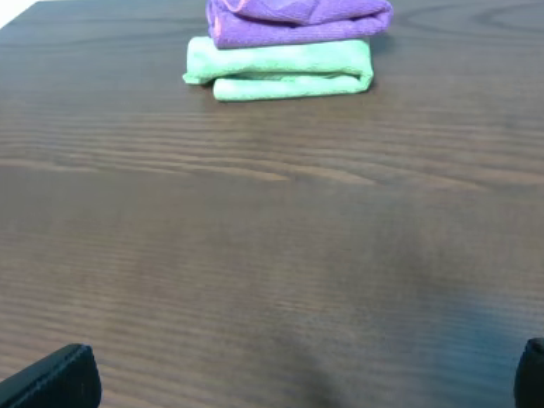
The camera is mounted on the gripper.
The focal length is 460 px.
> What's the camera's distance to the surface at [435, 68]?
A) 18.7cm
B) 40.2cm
B)
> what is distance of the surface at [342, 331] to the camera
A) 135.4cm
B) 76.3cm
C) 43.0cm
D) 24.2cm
D)
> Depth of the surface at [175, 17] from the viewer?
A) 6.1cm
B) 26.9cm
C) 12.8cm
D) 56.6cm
D)
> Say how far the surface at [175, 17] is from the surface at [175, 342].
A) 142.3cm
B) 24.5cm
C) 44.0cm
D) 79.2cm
C)
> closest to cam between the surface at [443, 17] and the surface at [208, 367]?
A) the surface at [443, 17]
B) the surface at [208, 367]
B)
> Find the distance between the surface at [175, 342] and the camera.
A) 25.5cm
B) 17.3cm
A)
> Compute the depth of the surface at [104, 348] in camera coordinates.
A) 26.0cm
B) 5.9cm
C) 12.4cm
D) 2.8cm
A)
